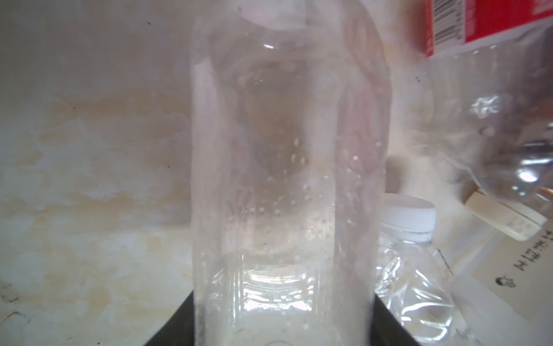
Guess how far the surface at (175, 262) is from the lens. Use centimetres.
12.5 cm.

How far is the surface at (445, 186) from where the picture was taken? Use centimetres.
13.4 cm.

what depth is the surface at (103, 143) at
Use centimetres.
10.5 cm.

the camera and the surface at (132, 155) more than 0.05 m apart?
Yes.

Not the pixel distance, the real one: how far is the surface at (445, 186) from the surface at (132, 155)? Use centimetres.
20.0 cm.

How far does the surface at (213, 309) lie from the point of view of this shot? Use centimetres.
7.3 cm.

